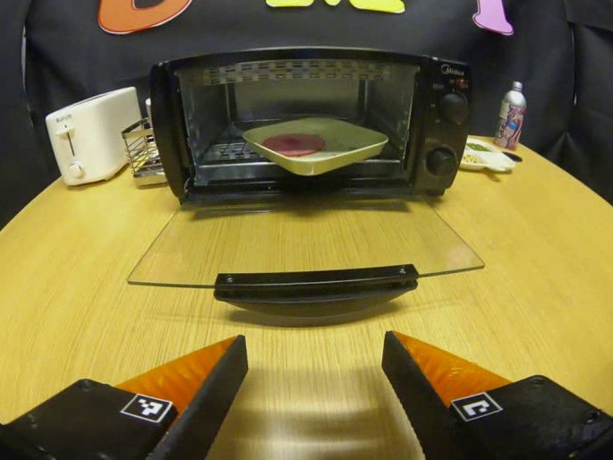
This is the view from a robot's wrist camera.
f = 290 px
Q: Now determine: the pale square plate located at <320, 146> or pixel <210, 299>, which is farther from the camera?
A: the pale square plate located at <320, 146>
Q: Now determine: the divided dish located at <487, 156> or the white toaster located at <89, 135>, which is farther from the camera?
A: the divided dish
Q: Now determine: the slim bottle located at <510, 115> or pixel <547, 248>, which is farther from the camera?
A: the slim bottle located at <510, 115>
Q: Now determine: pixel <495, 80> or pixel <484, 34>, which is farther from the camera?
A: pixel <495, 80>
